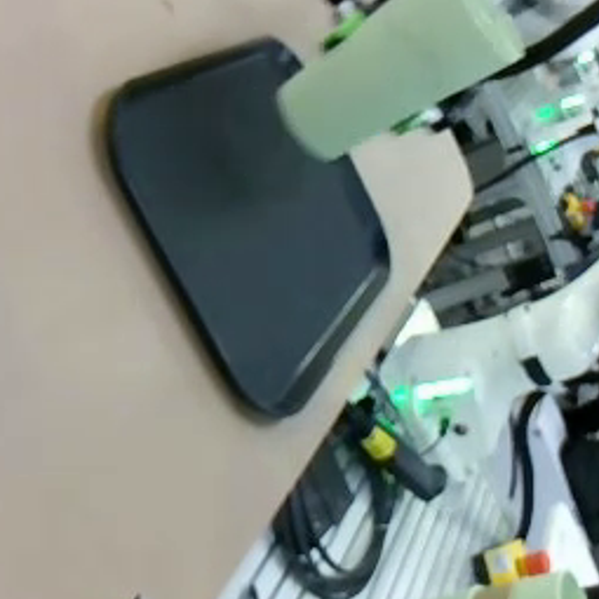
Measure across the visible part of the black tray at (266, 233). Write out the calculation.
Real size ≈ 26.2 cm
Edges: (178, 65), (332, 356)
Size in the image = √((332 - 178)² + (356 - 65)²) = 329 px
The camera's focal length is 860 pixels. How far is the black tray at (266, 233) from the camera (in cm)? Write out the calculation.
Distance = focal length × real size / size in the image = 860 × 26.2 / 329 = 68.5 cm
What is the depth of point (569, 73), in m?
2.496
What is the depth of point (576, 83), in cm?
261.5
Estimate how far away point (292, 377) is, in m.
0.645
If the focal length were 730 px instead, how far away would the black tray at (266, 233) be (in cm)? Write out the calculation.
Distance = focal length × real size / size in the image = 730 × 26.2 / 329 = 58.1 cm
